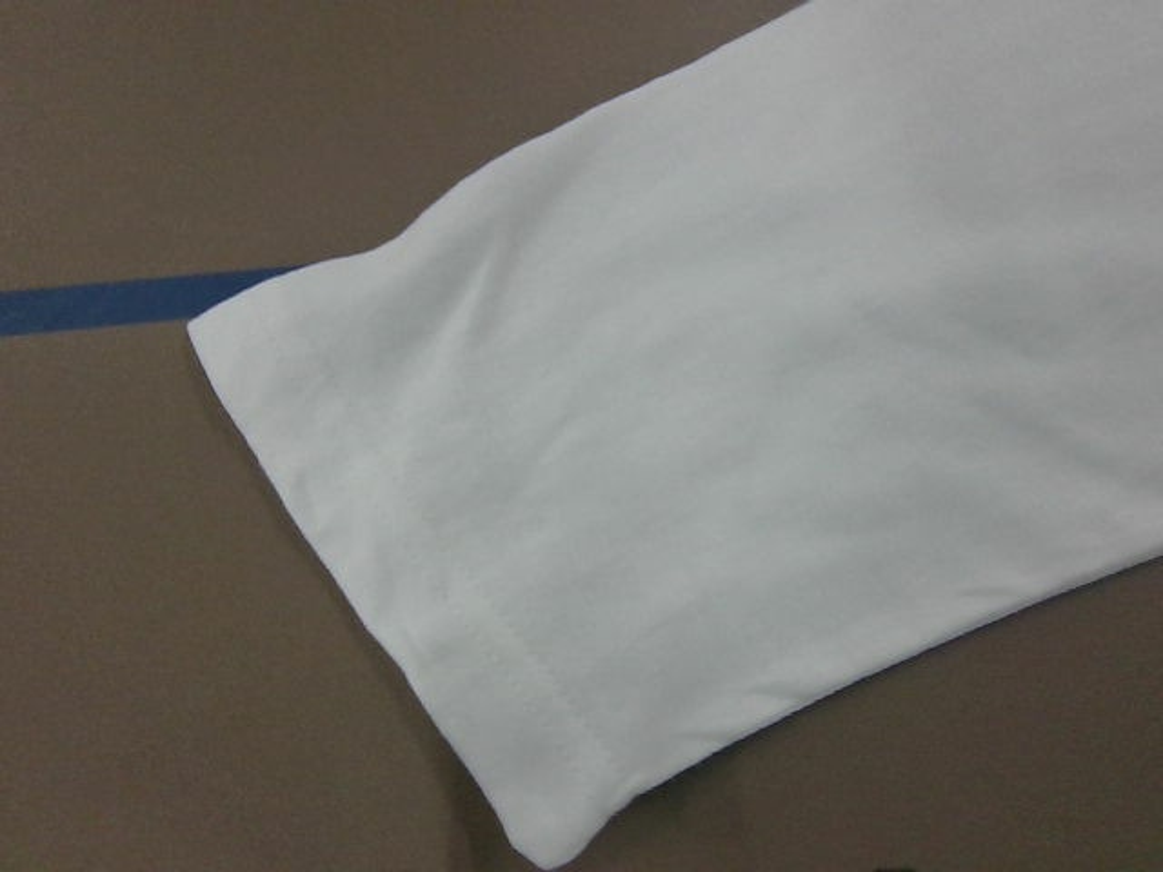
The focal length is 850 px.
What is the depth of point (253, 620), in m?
0.167
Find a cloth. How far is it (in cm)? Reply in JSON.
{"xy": [756, 386], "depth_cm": 18.6}
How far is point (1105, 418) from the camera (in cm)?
19.2
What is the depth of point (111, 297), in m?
0.180
